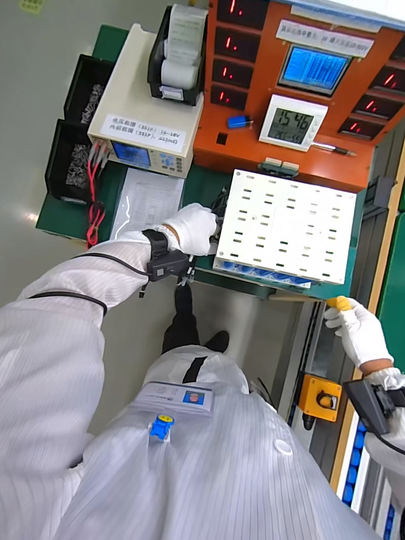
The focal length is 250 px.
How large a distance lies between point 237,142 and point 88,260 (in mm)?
437

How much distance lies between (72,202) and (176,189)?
0.262 meters

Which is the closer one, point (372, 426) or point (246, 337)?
point (372, 426)

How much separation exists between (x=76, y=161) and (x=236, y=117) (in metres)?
0.417

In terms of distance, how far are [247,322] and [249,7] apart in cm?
122.1

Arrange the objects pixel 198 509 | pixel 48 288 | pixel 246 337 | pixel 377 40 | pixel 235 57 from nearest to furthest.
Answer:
pixel 198 509 → pixel 48 288 → pixel 377 40 → pixel 235 57 → pixel 246 337

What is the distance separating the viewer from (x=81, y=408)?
21.5cm

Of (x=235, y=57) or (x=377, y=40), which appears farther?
(x=235, y=57)

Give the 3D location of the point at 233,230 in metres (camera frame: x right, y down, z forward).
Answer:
(0.058, -0.074, 0.461)

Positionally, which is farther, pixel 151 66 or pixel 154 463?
pixel 151 66

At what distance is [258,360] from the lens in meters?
1.441

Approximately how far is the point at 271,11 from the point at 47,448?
0.609 m

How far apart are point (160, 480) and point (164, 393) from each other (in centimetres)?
13.4

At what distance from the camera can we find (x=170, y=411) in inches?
10.97

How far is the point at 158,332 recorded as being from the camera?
1384mm

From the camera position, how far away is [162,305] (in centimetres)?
139.8

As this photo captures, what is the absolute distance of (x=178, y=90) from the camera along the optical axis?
514 millimetres

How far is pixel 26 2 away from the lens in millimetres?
1592

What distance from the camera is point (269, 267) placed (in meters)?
0.454

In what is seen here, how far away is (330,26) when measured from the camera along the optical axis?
389mm

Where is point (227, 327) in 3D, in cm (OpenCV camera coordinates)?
(13.7, 32.2, 138.3)

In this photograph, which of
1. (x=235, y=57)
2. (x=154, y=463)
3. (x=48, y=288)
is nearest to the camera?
(x=154, y=463)

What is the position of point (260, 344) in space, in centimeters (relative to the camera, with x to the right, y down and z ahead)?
(33.9, 43.7, 145.0)
